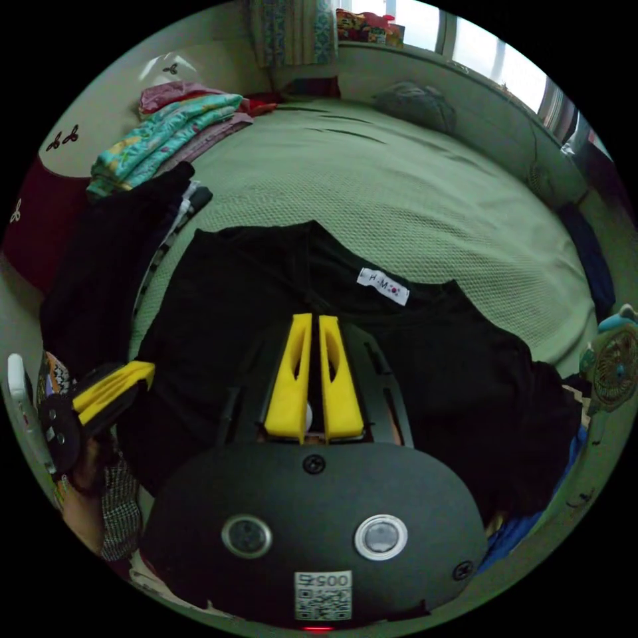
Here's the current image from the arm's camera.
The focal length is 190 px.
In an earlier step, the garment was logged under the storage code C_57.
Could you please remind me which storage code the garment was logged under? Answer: C_57
how far is it the textured green bedspread at column 398, row 193 to the spot at column 252, row 292
Roughly is fine. Answer in a sentence. Answer: The distance separating the textured green bedspread at column 398, row 193 and the spot at column 252, row 292 is roughly 42 centimeters.
What's the camera's distance to the textured green bedspread at column 398, row 193? Roughly is fine. Answer in a sentence. Answer: The estimated depth of the textured green bedspread at column 398, row 193 from the camera is 38 centimeters.
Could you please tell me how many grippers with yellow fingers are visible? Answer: Two grippers
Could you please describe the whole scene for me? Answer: This is a fisheye view of a bedroom, looking across a bed with a green textured cover. A black garment is spread out in front of a gripper with yellow fingers, and folded clothes are stacked on the left. A window and a patterned curtain are at the back of the room.
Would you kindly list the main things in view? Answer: There is a bed with a green cover, a black garment, piles of folded clothes, two grippers with yellow fingers, a curtain and a window.
